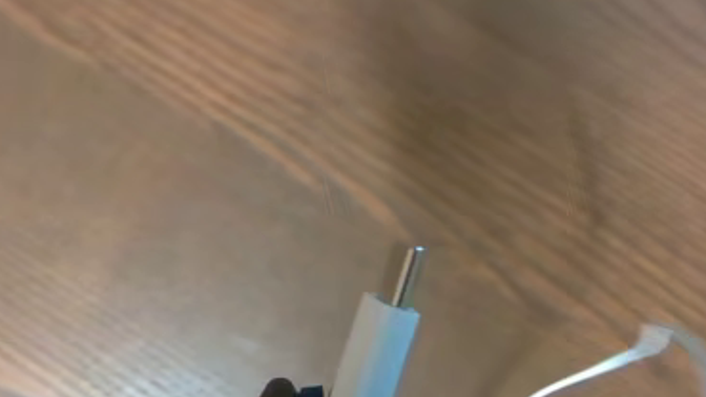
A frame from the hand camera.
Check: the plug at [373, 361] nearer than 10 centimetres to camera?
Yes
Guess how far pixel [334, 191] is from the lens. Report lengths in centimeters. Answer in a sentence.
The depth is 38.0 centimetres.
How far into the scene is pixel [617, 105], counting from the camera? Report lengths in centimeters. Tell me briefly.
About 40.5 centimetres from the camera.
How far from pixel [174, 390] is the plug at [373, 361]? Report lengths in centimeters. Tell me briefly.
Close to 31.2 centimetres.
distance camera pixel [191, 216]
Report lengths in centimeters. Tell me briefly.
About 37.0 centimetres from the camera.
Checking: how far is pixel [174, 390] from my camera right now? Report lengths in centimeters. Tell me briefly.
Roughly 35.5 centimetres from the viewpoint.
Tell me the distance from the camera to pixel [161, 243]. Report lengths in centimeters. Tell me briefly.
36.6 centimetres, roughly.
